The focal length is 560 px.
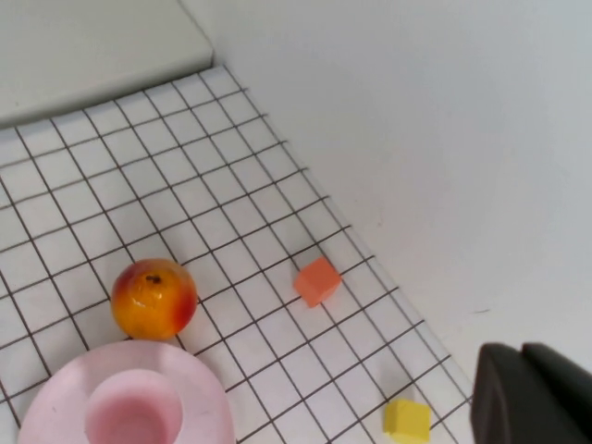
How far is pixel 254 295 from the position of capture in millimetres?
642

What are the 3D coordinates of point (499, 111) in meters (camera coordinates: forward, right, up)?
(0.437, 0.164, 0.091)

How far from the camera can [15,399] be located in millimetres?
533

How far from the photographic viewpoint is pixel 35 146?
67.5 cm

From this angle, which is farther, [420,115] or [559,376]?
[420,115]

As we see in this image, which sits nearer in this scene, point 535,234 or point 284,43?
point 535,234

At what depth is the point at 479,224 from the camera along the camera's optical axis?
20.14 inches

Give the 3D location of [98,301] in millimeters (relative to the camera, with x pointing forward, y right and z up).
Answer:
(599, -202, -78)

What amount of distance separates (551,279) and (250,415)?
317mm

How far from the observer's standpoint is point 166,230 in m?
0.657

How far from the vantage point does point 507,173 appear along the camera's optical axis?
0.458 meters

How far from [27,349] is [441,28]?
48.6 centimetres

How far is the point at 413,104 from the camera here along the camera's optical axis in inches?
20.39

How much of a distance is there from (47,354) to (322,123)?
1.273ft

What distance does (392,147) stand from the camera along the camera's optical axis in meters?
0.572

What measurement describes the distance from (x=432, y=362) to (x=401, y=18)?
379 millimetres
